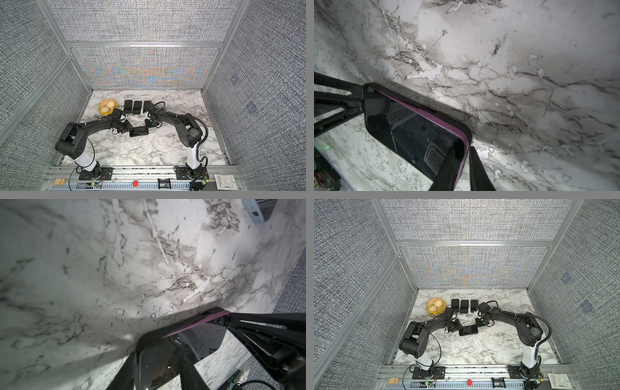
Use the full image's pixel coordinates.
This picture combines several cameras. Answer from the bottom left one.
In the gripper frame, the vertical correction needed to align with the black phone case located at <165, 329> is 1.0 centimetres up.
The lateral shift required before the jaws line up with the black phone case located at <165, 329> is 1.0 centimetres to the right.
